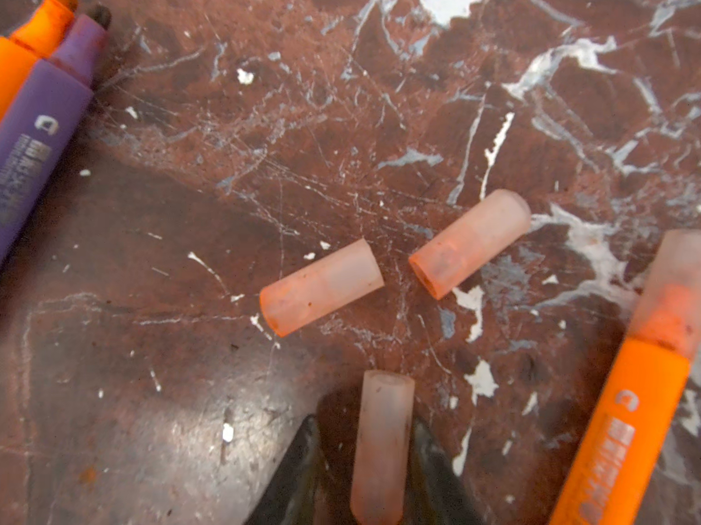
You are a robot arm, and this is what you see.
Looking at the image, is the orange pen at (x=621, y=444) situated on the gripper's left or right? Right
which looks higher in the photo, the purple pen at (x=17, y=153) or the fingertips The purple pen at (x=17, y=153)
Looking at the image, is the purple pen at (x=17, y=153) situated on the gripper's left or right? Left
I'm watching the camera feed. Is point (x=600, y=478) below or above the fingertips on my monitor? Below
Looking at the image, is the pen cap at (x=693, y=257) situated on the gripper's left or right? Right
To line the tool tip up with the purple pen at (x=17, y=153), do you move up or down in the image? Up
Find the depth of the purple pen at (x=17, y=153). 3.8 inches
